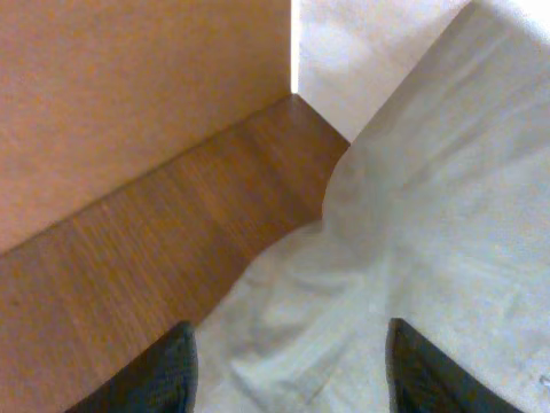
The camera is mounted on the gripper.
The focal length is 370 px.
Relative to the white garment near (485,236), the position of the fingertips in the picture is lower.
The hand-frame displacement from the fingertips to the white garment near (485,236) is 14 centimeters to the right, 6 centimeters down and 16 centimeters forward.
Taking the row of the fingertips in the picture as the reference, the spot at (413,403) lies below it.
